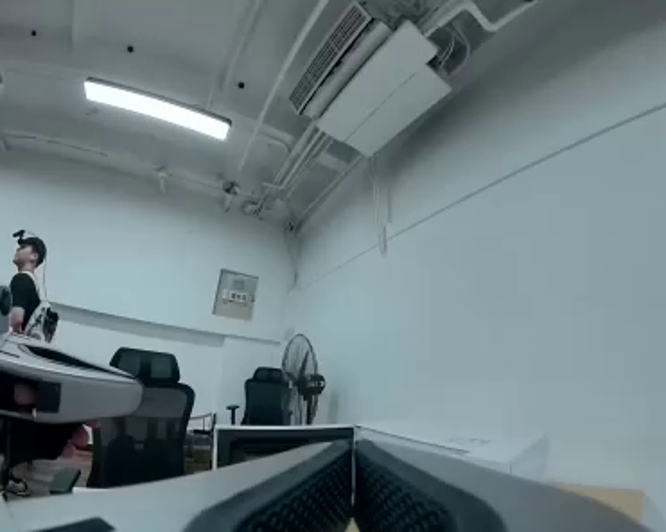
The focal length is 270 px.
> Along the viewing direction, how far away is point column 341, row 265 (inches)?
94.4 inches
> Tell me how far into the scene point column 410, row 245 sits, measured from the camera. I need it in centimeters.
171.1 centimeters
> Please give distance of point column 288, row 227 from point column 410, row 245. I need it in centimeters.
213.0 centimeters
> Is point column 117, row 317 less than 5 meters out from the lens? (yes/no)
yes
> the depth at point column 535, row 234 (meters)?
0.999 meters
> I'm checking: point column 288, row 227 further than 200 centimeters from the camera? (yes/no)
yes
